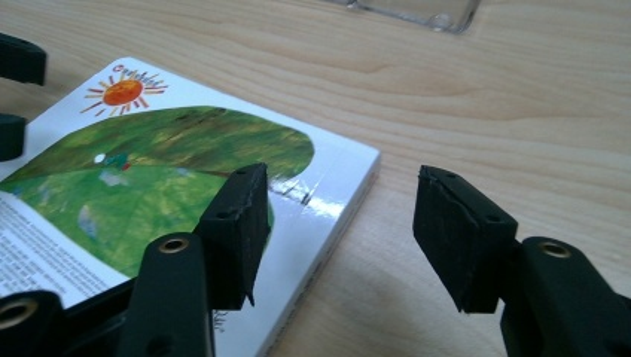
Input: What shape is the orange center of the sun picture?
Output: Round
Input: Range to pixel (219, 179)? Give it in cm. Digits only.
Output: 14.3
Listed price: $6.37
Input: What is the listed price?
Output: $6.37
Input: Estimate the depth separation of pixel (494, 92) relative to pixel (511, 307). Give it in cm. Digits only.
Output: 11.0
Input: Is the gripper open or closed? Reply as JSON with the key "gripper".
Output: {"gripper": "open"}
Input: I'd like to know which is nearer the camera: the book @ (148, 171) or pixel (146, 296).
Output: pixel (146, 296)
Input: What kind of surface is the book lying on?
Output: A light wood-grain tabletop
